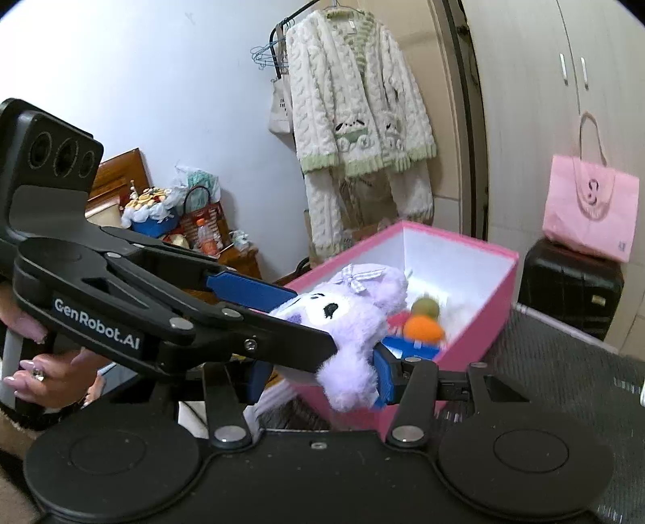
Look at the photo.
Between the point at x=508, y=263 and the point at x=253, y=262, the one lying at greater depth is the point at x=253, y=262.
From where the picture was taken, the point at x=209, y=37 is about 44 in away.
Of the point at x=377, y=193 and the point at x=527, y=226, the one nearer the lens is the point at x=527, y=226.
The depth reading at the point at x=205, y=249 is 45 in.
